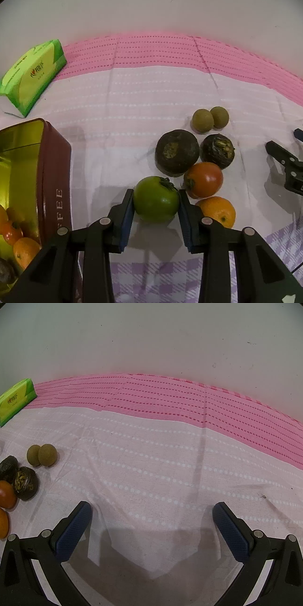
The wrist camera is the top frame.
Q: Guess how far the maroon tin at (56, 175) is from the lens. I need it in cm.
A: About 10.8 cm.
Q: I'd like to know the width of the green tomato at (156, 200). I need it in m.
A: About 0.034 m.
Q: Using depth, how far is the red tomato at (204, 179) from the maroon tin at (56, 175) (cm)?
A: About 12.8 cm.
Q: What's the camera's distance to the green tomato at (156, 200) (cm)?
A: About 9.7 cm.
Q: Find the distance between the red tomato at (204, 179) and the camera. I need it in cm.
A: About 11.3 cm.
